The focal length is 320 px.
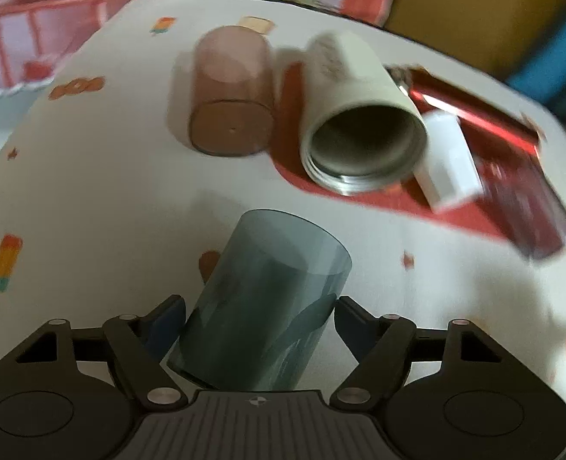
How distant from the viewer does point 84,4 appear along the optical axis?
45.7 centimetres

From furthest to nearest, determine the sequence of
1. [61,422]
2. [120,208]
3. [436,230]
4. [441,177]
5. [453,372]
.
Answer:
[436,230] → [441,177] → [120,208] → [453,372] → [61,422]

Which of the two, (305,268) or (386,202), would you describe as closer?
(305,268)

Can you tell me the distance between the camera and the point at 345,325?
0.437 ft

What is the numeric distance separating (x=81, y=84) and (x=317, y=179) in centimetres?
25.1

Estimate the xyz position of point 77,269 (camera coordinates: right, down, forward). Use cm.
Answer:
(-13.7, 2.7, 18.3)

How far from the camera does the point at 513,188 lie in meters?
0.245

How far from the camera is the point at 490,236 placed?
0.864ft

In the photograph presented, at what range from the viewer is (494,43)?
0.432 metres

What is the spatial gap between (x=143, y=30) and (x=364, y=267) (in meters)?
0.357

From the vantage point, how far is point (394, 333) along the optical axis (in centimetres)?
9.2

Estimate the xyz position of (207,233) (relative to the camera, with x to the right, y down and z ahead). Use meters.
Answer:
(-0.050, 0.002, 0.213)

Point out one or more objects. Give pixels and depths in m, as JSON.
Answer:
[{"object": "pink tumbler", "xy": [231, 106], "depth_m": 0.199}, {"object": "bench", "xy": [93, 193], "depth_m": 0.208}, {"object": "blue-grey translucent cup", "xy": [265, 301], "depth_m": 0.124}, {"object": "cream flask", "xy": [355, 116], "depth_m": 0.249}]

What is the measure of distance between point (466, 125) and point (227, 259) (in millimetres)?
265

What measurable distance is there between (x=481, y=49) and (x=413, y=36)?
155 millimetres

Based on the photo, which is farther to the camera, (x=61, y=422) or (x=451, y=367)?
(x=451, y=367)

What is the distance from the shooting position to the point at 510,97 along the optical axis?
1.341 ft

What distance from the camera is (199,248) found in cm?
20.7
